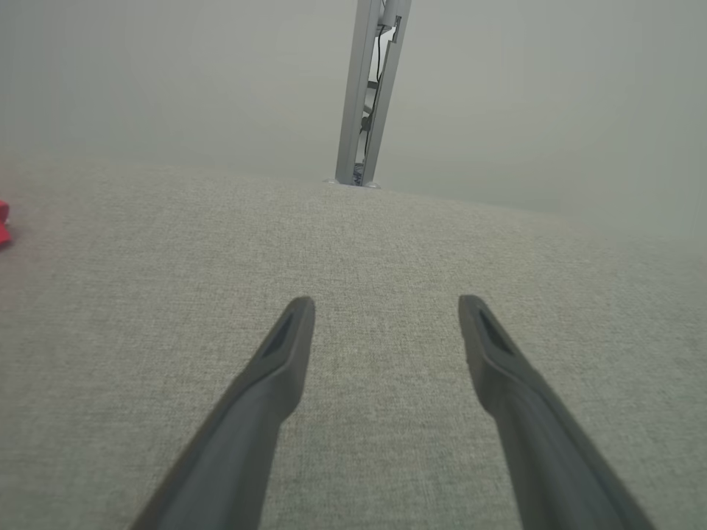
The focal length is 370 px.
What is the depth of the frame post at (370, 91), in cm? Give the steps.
Real size ≈ 7.3 cm
Opposite edges: (346, 88), (391, 94)
Size in the image = sqrt((391 - 346)^2 + (94 - 88)^2) = 45 px
Distance = focal length * real size / size in the image = 370 * 7.3 / 45 = 60.0 cm
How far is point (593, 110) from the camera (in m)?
0.647
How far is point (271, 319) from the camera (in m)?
0.183
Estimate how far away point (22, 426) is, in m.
0.121
